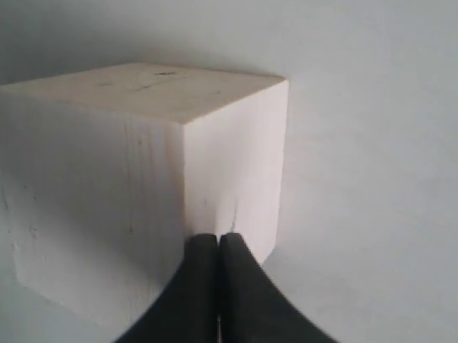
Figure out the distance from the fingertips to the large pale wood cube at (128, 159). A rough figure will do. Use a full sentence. Right now, the large pale wood cube is 4 cm from the gripper tips.
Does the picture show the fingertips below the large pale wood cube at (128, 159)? Yes.
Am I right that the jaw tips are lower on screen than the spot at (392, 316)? No.
